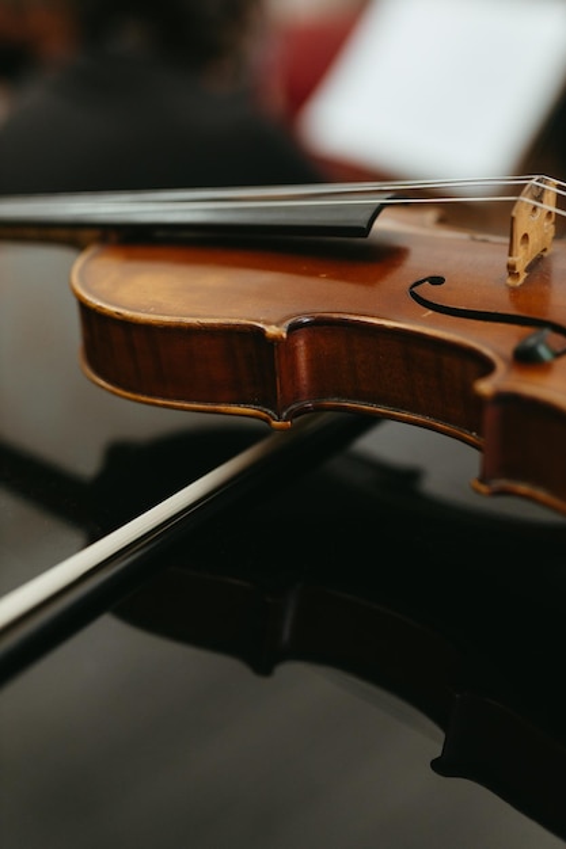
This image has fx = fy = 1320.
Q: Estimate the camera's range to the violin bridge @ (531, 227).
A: 41.5 centimetres
